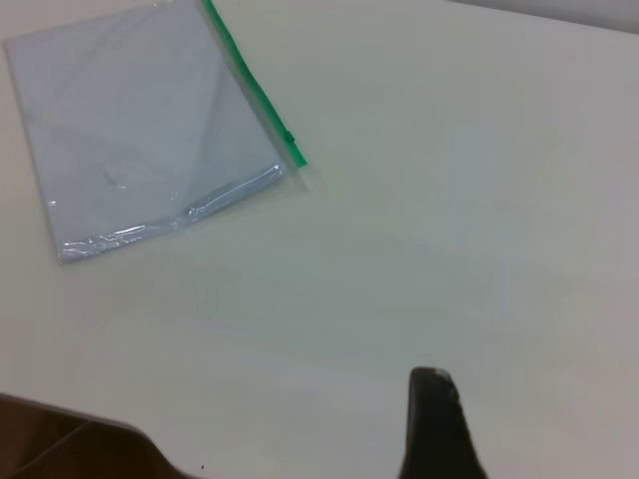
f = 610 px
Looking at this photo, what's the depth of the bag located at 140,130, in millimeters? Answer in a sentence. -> From the lens, the bag located at 140,130 is about 612 mm away.
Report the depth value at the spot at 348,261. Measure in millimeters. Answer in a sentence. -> The spot at 348,261 appears at a camera distance of 540 mm.
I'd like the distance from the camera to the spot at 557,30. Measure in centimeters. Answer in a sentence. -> The depth of the spot at 557,30 is 70.4 cm.
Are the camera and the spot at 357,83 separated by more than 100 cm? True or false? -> False
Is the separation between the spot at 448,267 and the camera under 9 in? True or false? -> False
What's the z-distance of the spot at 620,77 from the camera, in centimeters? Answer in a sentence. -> The estimated depth of the spot at 620,77 from the camera is 66.7 cm.
